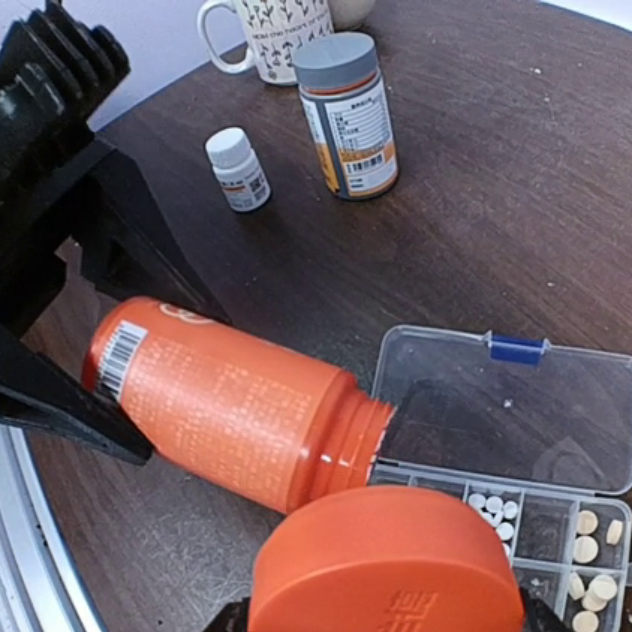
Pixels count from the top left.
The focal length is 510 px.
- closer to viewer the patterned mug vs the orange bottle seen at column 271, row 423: the orange bottle
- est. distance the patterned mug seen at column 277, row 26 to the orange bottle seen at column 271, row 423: 41.5 centimeters
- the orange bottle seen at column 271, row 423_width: 4.7 centimeters
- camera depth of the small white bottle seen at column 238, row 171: 33.1 centimeters
